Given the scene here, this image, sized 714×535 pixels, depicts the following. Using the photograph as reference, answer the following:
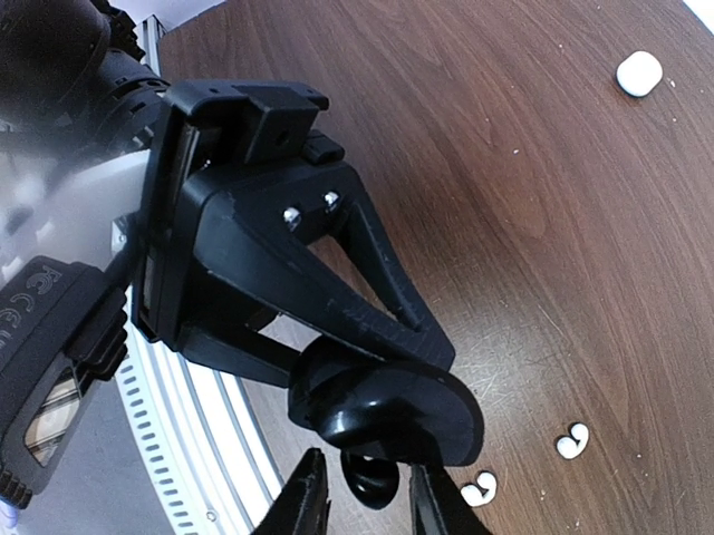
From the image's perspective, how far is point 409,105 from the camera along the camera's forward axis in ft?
1.038

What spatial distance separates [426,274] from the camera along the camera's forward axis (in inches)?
11.18

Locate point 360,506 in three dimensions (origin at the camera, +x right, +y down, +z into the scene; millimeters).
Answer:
(-1, 188, 254)

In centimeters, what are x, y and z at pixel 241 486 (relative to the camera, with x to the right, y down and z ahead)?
(-10.0, 18.4, 26.7)

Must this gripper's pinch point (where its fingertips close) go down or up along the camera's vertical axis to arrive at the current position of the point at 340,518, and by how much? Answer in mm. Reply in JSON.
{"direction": "down", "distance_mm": 146}

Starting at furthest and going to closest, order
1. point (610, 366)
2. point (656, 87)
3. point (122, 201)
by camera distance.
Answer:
point (656, 87) → point (610, 366) → point (122, 201)

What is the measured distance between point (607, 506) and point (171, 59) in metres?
0.649

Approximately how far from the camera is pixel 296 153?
0.375 ft

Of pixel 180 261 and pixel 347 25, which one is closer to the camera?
pixel 180 261

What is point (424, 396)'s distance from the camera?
0.251 ft

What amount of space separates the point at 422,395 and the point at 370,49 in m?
0.356

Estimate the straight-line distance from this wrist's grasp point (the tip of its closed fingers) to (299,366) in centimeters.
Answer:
3.4

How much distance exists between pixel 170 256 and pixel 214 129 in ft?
0.125

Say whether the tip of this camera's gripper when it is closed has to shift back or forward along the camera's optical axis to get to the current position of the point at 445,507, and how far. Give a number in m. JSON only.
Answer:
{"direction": "back", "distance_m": 0.028}

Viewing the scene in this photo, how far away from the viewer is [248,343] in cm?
11.0

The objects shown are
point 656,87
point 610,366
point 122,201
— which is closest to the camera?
point 122,201

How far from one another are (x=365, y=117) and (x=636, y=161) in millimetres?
257

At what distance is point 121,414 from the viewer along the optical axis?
0.291 metres

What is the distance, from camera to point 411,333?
0.102 meters

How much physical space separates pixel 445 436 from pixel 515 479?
0.228 meters

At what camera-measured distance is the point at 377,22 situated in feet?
1.130

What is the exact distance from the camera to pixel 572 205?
0.279 m

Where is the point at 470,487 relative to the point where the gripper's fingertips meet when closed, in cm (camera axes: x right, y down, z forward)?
(7.9, 11.1, 14.9)

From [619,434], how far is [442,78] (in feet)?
1.142

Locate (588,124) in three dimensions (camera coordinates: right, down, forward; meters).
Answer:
(0.209, -0.131, 0.291)

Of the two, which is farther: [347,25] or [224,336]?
[347,25]

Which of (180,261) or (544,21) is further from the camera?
(544,21)
